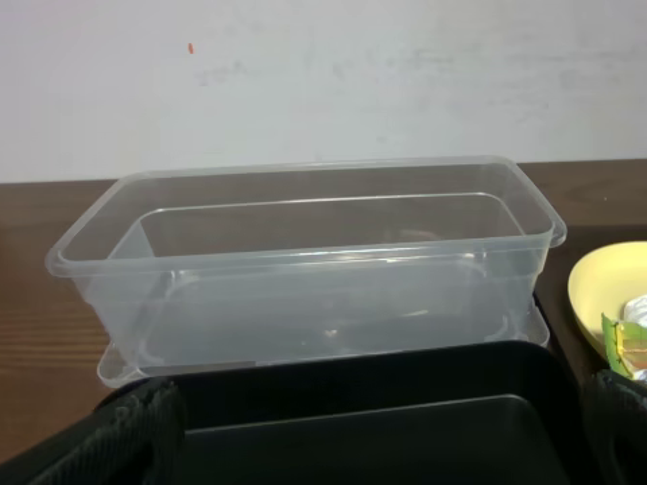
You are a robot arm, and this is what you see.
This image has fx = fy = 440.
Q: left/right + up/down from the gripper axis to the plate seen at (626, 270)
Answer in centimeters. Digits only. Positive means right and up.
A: 21.7, -11.7
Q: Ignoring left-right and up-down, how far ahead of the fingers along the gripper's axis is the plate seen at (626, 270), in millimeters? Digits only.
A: 264
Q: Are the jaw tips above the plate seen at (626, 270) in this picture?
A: no
